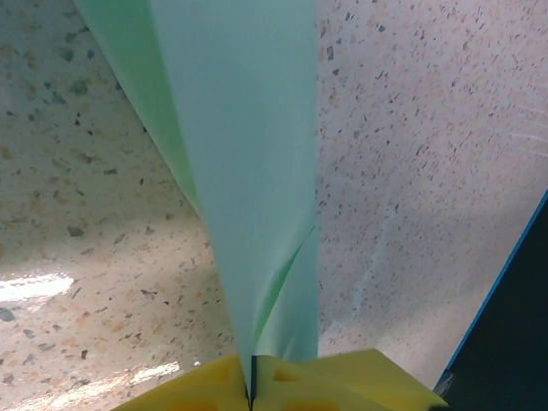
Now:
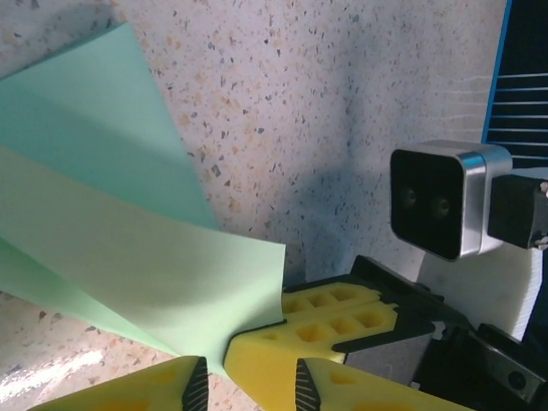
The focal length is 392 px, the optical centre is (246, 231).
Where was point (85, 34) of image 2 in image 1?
out of view
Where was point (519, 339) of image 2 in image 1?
out of view
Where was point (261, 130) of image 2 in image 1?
[382, 29]
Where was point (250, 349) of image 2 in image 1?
moved
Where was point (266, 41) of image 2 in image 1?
out of view
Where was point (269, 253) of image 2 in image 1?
moved
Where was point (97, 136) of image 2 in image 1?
out of view
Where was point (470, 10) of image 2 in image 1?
out of view
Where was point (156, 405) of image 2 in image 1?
on the gripper
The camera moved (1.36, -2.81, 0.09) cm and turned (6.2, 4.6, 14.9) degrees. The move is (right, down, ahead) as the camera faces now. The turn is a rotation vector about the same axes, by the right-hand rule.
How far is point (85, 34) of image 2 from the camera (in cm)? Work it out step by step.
Same point in image 1: out of view, so can't triangulate
Estimated depth: about 9.3 cm
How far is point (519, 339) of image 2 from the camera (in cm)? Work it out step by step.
Same point in image 1: out of view, so can't triangulate
Estimated depth: about 14.9 cm
